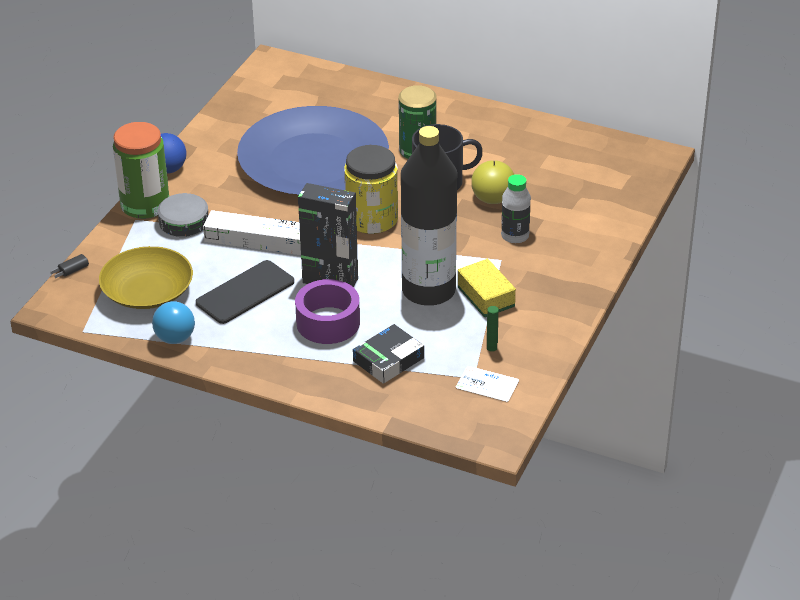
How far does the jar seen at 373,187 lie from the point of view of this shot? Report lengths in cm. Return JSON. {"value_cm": 317}
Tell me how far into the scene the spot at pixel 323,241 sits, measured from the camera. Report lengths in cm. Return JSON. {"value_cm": 306}
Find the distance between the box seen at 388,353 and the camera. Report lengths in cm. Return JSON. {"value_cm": 297}
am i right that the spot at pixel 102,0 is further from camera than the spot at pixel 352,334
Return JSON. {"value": true}
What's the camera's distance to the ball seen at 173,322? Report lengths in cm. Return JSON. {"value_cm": 298}
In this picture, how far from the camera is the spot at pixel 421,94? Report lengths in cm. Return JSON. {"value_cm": 334}
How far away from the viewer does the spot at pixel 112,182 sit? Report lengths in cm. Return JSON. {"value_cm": 472}
